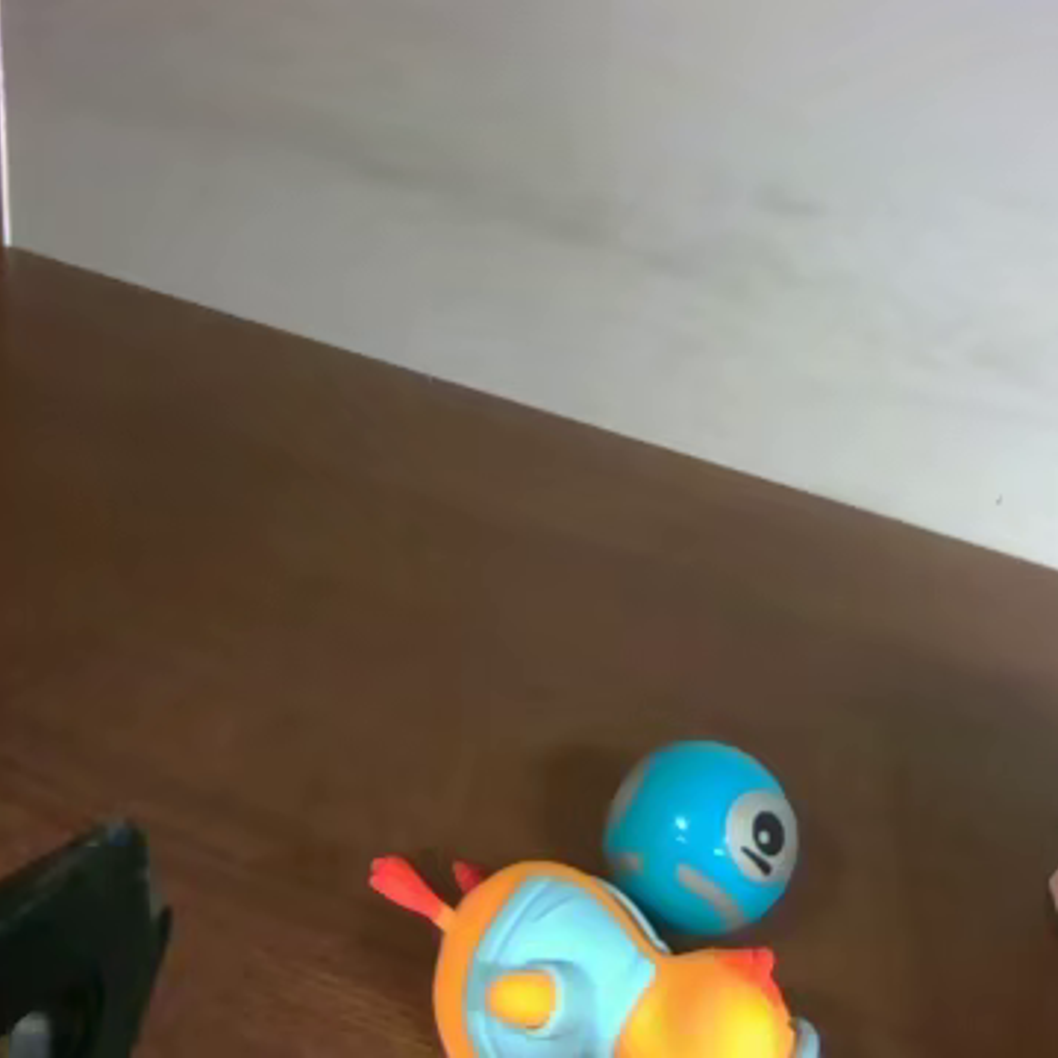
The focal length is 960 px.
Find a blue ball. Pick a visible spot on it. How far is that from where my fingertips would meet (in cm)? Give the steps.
Where the fingertips would meet: pixel (615, 869), depth ≈ 9.5 cm
Blue ball: pixel (700, 821), depth ≈ 27.2 cm
Ahead = object depth - fingertip depth = 27.2 - 9.5 = 17.7 cm
Right of the fingertips ≈ 2.3 cm
Down from the fingertips ≈ 4.9 cm
Straight-line distance = sqrt(ahead^2 + right^2 + down^2) = sqrt(17.7^2 + 2.3^2 + 4.9^2) = 18.5 cm
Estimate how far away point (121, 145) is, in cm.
63.6
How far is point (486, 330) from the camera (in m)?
0.629
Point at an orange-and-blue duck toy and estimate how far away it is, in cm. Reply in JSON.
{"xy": [565, 985], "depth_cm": 22.0}
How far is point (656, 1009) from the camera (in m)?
0.226
